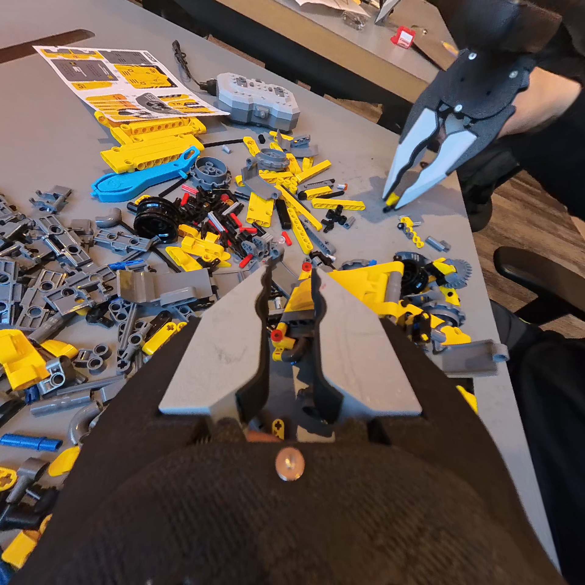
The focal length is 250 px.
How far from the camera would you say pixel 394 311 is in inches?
5.02

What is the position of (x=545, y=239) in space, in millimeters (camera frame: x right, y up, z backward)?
(2125, 442, -2064)

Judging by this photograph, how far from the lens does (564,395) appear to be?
0.28 metres

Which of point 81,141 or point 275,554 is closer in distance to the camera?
point 275,554

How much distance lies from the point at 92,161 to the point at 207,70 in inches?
10.51

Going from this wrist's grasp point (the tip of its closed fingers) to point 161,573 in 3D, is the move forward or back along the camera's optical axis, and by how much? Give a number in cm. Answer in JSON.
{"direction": "back", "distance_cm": 11.5}

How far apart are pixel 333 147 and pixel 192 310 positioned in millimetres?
327

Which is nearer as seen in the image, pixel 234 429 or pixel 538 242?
pixel 234 429

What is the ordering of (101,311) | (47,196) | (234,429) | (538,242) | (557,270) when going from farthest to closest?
1. (538,242)
2. (557,270)
3. (47,196)
4. (101,311)
5. (234,429)

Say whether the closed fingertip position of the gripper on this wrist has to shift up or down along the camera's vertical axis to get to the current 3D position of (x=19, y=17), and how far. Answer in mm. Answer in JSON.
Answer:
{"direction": "up", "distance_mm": 316}

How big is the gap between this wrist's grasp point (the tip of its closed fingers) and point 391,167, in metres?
0.25

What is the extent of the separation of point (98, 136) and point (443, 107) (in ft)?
1.18

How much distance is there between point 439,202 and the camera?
378mm

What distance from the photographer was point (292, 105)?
1.051ft

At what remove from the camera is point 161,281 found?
0.17 m

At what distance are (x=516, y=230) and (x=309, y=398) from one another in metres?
2.65

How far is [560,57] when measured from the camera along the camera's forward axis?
0.68 metres

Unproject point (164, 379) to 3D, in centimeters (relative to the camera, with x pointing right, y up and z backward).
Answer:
(-3.7, -2.5, -7.1)

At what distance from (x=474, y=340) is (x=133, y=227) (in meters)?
0.34

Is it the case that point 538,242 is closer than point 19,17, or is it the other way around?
point 19,17

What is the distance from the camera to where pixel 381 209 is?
1.054 ft

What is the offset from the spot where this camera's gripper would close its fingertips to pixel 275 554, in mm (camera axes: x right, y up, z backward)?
(-2, -57, 113)

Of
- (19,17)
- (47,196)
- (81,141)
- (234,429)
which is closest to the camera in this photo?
(234,429)

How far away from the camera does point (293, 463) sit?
5.2 centimetres

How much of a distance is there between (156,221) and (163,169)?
0.240ft

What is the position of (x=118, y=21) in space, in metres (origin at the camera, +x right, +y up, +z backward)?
(-0.257, 0.402, -0.363)

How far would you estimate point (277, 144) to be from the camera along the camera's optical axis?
1.019 ft
